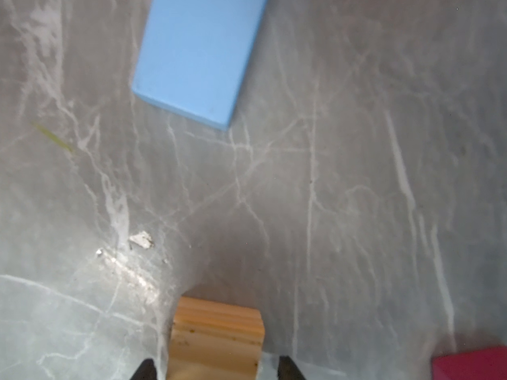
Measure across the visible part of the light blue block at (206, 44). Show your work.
Actual size ≈ 2.8 cm
Opposite edges: (145, 26), (249, 58)
Apparent size = √((249 − 145)² + (58 − 26)²) = 109 px
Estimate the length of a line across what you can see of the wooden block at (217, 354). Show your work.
Actual size ≈ 3.0 cm
Opposite edges: (169, 346), (258, 362)
Apparent size = √((258 − 169)² + (362 − 346)²) = 90 px
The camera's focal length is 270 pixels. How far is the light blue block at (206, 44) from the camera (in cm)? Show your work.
Distance from the camera = focal length × actual size ÷ apparent size = 270 × 2.8 ÷ 109 = 6.9 cm
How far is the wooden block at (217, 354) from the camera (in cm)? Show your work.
Distance from the camera = focal length × actual size ÷ apparent size = 270 × 3.0 ÷ 90 = 9.0 cm
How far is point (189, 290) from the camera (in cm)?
10.0
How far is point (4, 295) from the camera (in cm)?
10.2
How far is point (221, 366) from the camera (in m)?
0.09
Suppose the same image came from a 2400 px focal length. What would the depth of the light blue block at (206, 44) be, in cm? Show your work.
Distance from the camera = focal length × actual size ÷ apparent size = 2400 × 2.8 ÷ 109 = 61.7 cm
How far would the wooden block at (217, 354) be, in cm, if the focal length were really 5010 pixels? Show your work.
Distance from the camera = focal length × actual size ÷ apparent size = 5010 × 3.0 ÷ 90 = 167.0 cm
